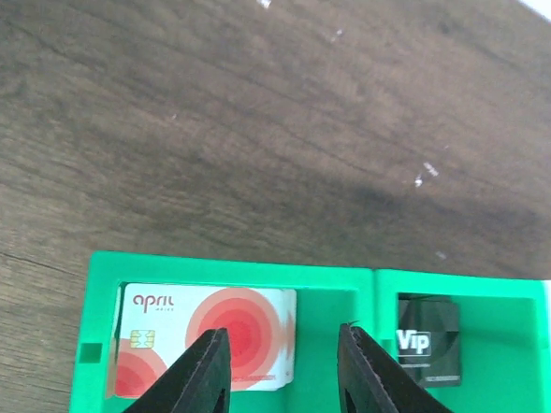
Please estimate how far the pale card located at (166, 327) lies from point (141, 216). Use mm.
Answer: 67
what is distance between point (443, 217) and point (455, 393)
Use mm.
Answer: 132
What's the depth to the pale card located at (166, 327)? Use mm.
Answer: 187
